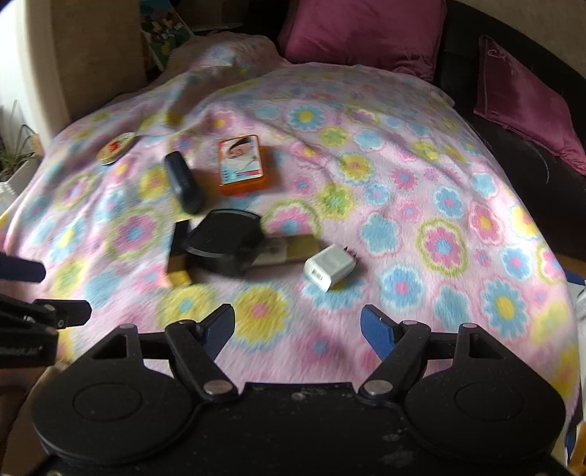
Compute the norm of the vector from the greenish packet at x=293, y=251 to the pink flowered blanket at x=403, y=164. Tell me briefly.
Answer: About 222 mm apart.
What's the camera depth reading for the orange tin at x=241, y=164? Tell me briefly.
Answer: The depth is 324 mm.
Distance from the white plug charger at x=329, y=267 to the round yellow badge at x=116, y=148? Tell me briefly.
Answer: It comes to 380 mm.
the round yellow badge at x=116, y=148 or the dark oblong case at x=182, y=182 nearer to camera
Tell me briefly.
Answer: The dark oblong case.
how far away is the pink flowered blanket at x=403, y=164 from the camera in this shot
Tell me briefly.
Answer: That's 369 mm.
